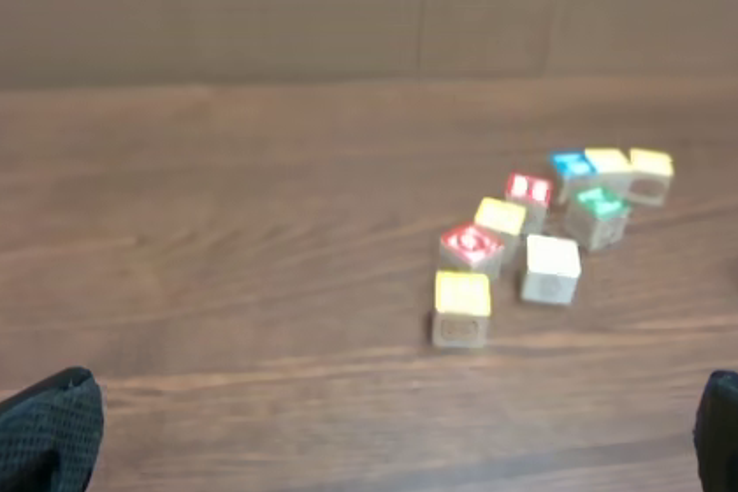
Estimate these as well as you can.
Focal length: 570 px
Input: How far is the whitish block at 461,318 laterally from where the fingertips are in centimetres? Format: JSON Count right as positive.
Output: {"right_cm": 4}
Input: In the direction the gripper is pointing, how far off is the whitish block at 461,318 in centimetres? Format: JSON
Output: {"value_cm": 18}
